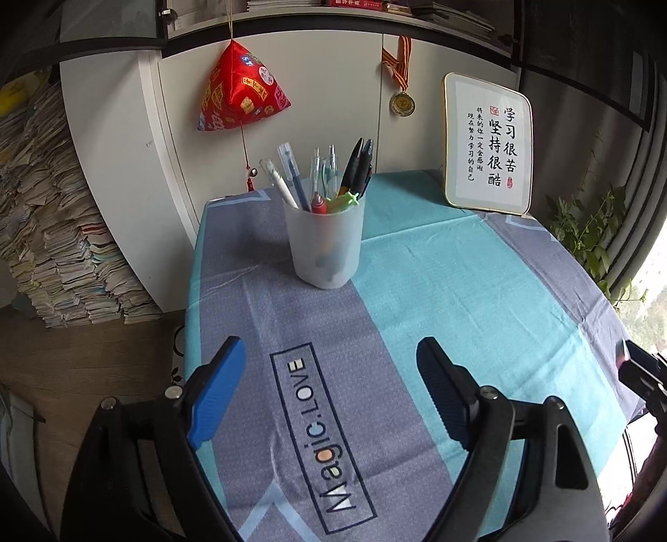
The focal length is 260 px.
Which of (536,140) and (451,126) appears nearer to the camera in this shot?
(451,126)

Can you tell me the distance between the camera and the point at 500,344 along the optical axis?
0.697 feet

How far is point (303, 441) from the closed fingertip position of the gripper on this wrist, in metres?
0.099

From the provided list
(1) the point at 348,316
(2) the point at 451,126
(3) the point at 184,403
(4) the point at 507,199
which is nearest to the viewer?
(3) the point at 184,403

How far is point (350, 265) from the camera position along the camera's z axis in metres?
0.263

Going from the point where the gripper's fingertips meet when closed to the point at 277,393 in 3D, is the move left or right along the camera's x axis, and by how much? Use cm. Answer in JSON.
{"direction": "left", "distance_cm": 4.7}

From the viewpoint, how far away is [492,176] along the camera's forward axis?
0.355 metres

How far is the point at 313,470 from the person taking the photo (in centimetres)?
14.3

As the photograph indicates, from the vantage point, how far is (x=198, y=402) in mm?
66

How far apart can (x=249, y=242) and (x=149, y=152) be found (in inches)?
14.90

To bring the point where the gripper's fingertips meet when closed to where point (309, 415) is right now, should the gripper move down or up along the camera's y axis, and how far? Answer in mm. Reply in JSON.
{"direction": "down", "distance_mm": 76}

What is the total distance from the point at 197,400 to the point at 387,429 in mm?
153

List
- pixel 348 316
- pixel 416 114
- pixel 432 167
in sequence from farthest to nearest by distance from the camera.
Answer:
1. pixel 432 167
2. pixel 416 114
3. pixel 348 316

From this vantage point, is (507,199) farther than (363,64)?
No

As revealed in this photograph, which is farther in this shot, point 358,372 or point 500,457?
point 358,372

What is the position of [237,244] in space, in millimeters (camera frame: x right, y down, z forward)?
(-125, -35, 313)

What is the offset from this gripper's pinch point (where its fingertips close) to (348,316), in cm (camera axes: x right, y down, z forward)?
(1.3, 0.7, 11.2)

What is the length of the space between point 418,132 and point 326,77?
303mm

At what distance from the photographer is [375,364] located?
20.7 centimetres

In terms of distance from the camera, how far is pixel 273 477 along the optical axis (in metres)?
0.137

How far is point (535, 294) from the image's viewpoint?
254 millimetres

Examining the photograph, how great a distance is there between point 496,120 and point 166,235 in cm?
77.8

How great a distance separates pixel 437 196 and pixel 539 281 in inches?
8.74

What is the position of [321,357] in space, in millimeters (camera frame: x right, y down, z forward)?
(-11, 73, 211)

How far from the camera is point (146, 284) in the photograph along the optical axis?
0.647m

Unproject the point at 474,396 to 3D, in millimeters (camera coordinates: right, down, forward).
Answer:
(45, 40, 67)

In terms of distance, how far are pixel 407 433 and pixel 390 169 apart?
68.2 cm
